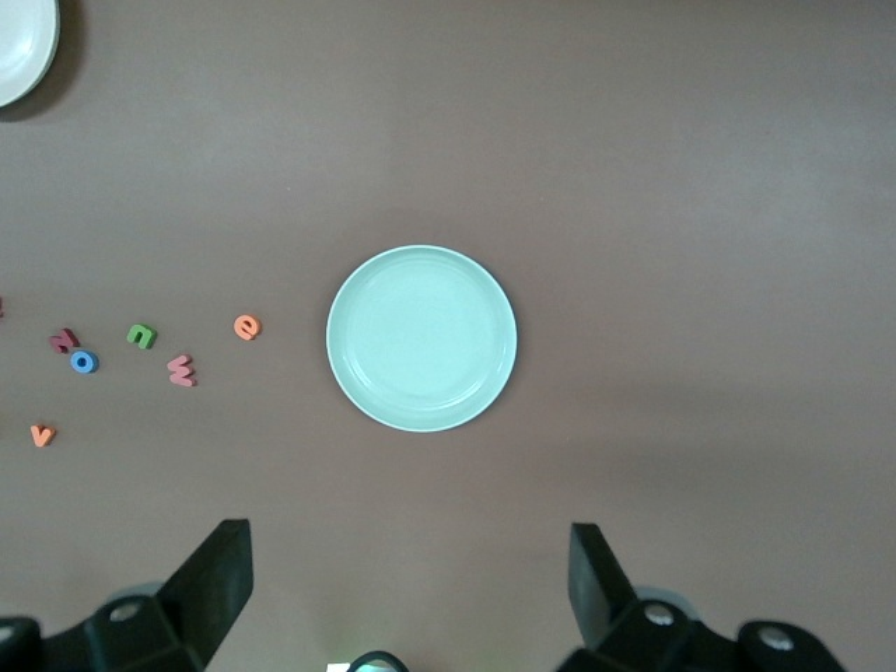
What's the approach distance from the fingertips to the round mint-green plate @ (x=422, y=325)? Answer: The round mint-green plate @ (x=422, y=325): 42.5 centimetres.
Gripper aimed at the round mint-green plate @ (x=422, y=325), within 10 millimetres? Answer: nope
